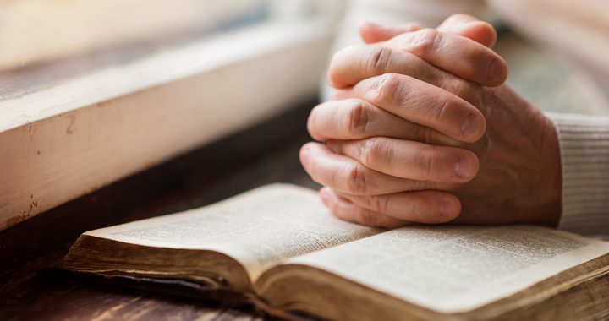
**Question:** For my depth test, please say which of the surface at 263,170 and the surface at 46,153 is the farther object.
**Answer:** The surface at 263,170 is further.

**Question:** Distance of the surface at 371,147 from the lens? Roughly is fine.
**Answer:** It's about 43 cm away.

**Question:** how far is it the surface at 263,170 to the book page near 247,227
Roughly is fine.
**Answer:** About 16 cm apart.

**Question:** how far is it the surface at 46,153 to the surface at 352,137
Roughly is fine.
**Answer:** It comes to 14 cm.

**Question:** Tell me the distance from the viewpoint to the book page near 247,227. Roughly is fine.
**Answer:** Approximately 42 cm.

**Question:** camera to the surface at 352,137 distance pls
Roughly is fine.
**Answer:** Estimated at 44 cm.

